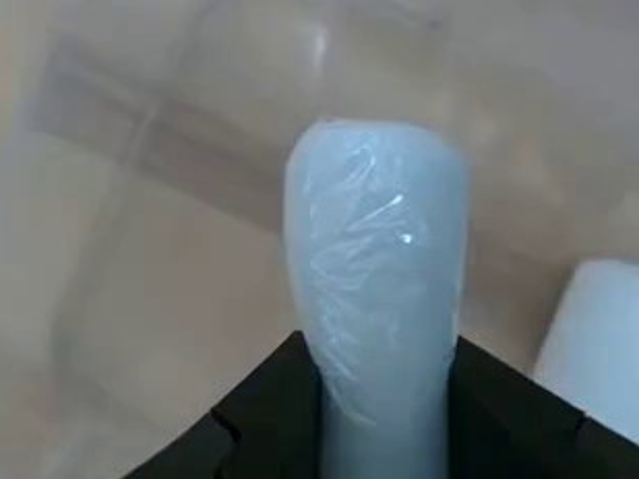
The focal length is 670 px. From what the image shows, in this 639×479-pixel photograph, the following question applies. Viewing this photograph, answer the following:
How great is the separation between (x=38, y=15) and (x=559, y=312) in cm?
13.8

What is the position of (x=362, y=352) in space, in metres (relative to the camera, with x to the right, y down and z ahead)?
(0.006, 0.015, 0.088)

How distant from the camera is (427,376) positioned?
8.9 cm

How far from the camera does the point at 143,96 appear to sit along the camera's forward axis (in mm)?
156

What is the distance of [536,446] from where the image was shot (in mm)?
67

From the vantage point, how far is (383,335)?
8.9 cm

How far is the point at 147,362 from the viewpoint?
16.4cm

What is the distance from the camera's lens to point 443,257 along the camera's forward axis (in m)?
0.094

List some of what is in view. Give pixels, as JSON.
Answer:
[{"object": "clear plastic container", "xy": [145, 137]}]

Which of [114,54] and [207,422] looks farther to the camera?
[114,54]

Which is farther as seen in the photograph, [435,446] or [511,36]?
[511,36]

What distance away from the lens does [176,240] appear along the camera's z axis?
160mm

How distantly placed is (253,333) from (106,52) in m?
0.075

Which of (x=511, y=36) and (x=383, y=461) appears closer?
(x=383, y=461)

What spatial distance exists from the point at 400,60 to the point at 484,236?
4.5 cm

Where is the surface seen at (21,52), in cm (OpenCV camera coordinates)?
(-7.0, -4.4, 15.5)

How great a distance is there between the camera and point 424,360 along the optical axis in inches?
3.52
